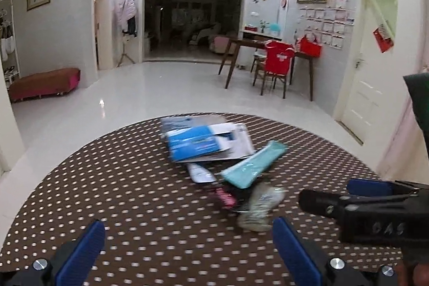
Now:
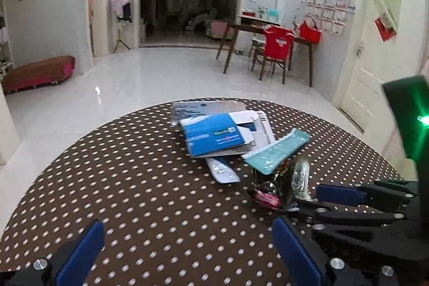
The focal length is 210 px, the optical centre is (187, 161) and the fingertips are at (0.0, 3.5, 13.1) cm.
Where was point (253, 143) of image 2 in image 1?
[230, 150]
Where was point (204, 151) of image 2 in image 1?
[184, 157]
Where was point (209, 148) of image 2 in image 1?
[188, 154]
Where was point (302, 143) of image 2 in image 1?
[277, 155]
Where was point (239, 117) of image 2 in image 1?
[218, 128]
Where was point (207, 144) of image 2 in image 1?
[187, 151]
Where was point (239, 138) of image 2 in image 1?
[216, 146]
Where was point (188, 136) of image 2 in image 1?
[172, 145]
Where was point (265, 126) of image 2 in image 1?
[243, 136]
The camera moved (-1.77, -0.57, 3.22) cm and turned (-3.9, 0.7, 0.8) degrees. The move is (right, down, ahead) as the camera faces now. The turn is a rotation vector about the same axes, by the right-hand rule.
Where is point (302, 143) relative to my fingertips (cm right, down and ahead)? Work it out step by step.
Same point in image 1: (277, 155)
Lens distortion: too large to triangulate
Estimated depth ≈ 25.3 cm
Right of the camera ≈ 15.6 cm
Down from the camera ≈ -2.4 cm
From the fingertips = (right, down, depth) − fingertips = (15.6, -2.4, 25.3) − (0.0, 3.5, 13.1) = (15.6, -5.9, 12.2) cm
Would the fingertips close on that exact spot? no
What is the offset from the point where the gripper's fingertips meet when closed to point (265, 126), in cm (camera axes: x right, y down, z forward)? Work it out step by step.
Same point in image 1: (243, 136)
Lens distortion: too large to triangulate
Estimated depth ≈ 24.1 cm
Right of the camera ≈ 9.6 cm
Down from the camera ≈ -4.3 cm
From the fingertips = (right, down, depth) − fingertips = (9.6, -4.3, 24.1) − (0.0, 3.5, 13.1) = (9.6, -7.8, 11.0) cm
Would the fingertips close on that exact spot? no
